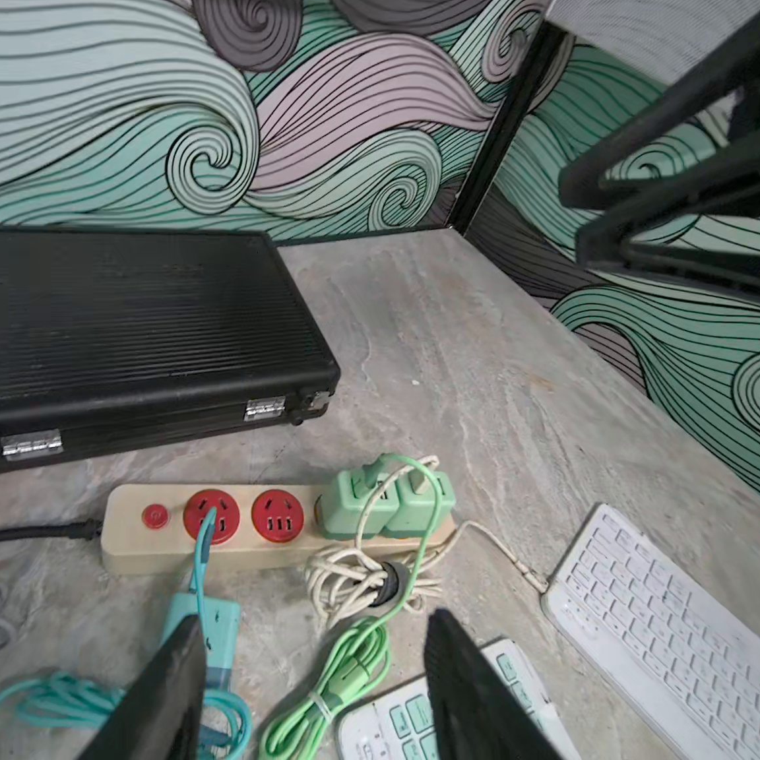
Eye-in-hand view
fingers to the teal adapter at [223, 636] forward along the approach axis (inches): 3.9
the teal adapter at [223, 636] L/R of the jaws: left
